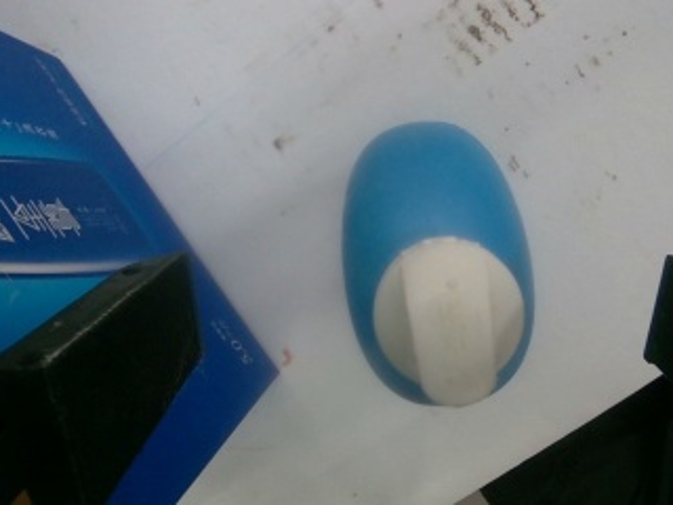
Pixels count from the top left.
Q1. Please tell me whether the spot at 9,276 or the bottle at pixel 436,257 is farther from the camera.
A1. spot at 9,276

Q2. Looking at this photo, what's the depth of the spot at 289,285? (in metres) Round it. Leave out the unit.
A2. 0.30

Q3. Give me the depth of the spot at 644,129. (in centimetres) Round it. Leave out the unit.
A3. 25

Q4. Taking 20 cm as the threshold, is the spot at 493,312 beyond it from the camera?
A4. No

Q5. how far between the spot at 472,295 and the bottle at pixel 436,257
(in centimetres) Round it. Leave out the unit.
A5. 1

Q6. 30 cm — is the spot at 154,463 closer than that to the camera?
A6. Yes

